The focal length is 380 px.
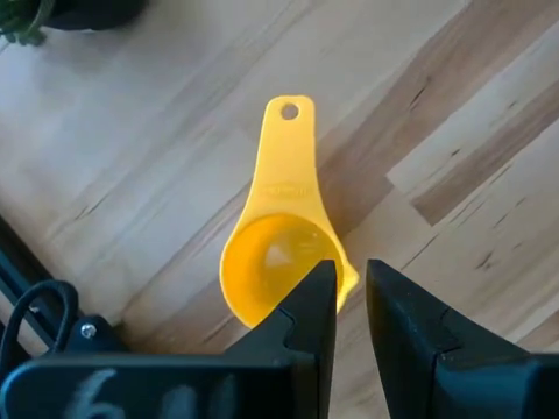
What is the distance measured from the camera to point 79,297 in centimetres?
28.7

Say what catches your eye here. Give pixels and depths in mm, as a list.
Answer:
- yellow cup (276,251): 244 mm

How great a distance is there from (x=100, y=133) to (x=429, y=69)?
0.739ft

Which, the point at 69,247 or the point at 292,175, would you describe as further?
the point at 69,247

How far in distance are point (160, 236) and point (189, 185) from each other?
42 mm

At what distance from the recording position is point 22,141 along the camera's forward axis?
0.956 ft

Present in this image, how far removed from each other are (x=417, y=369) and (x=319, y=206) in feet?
0.469

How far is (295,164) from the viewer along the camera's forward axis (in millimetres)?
208

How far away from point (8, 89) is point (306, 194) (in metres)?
0.239

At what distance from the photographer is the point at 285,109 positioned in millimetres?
220

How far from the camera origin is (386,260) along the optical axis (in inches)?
9.26

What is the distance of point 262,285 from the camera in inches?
9.44

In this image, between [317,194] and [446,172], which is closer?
[317,194]

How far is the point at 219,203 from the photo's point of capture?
0.259 metres

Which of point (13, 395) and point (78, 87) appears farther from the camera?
point (78, 87)

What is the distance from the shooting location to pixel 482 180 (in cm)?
22.0

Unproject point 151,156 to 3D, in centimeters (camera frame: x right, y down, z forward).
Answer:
(-8.6, -3.6, 26.9)

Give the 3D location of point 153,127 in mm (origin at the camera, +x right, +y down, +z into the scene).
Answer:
(-85, -56, 268)
